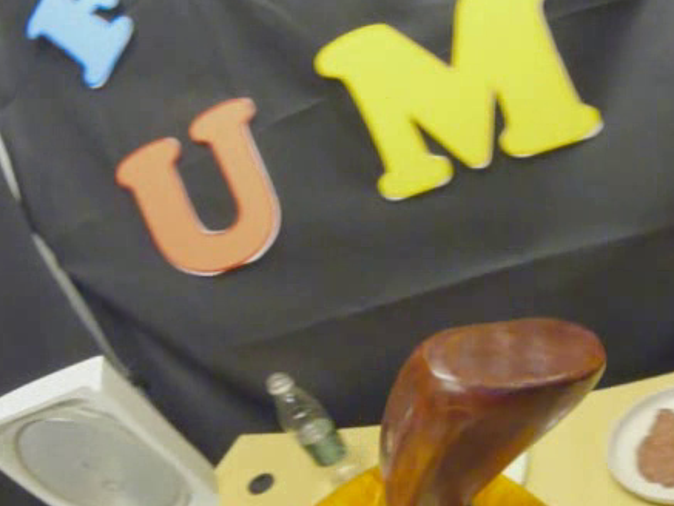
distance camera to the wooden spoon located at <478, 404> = 2.7 inches
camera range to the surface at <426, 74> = 26.5 inches
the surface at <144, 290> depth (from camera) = 35.4 inches
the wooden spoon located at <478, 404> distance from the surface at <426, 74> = 27.2 inches
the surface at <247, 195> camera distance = 32.3 inches
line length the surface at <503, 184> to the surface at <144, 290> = 26.5 inches
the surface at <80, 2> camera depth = 30.8 inches
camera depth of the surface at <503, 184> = 27.2 inches
